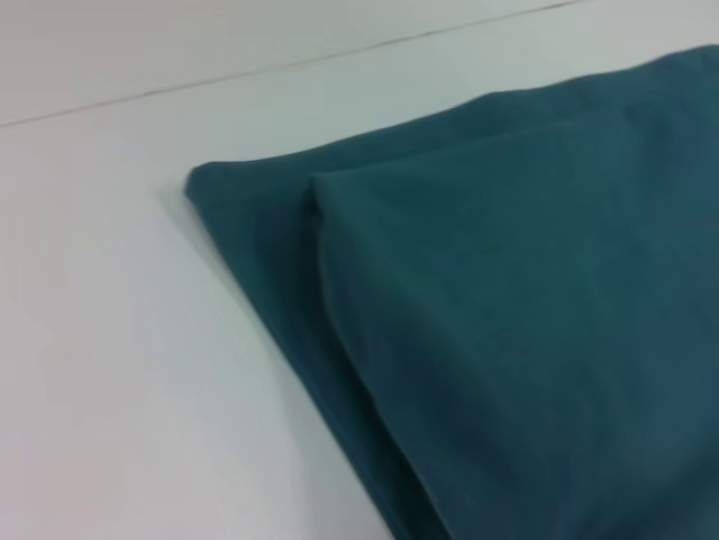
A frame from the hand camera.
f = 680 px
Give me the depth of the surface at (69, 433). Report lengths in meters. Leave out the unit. 0.222
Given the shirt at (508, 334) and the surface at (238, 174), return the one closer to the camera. shirt at (508, 334)
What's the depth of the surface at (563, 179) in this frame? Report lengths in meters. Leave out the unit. 0.325
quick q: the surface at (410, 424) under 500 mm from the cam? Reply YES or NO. YES
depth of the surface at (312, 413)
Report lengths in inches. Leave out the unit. 9.4
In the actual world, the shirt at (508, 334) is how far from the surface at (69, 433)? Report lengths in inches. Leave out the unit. 5.9
